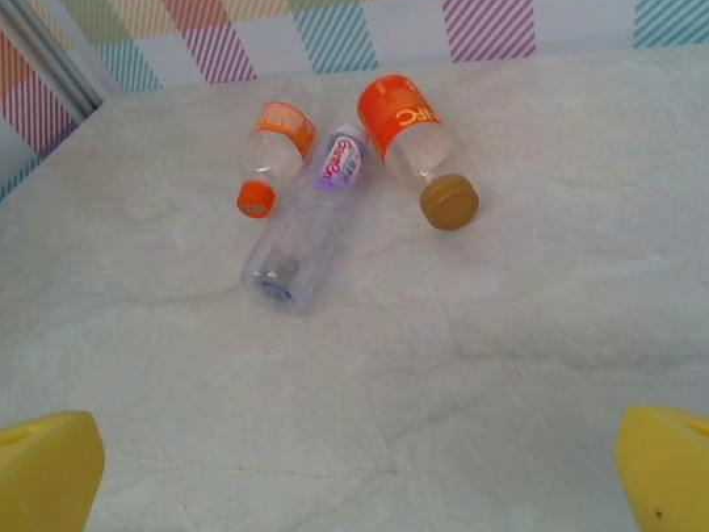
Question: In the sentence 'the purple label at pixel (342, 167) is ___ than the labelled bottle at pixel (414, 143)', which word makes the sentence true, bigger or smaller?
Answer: smaller

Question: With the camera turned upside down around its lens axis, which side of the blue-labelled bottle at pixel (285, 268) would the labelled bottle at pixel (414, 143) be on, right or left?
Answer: left

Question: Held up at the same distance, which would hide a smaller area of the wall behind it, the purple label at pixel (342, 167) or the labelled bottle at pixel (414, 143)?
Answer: the purple label

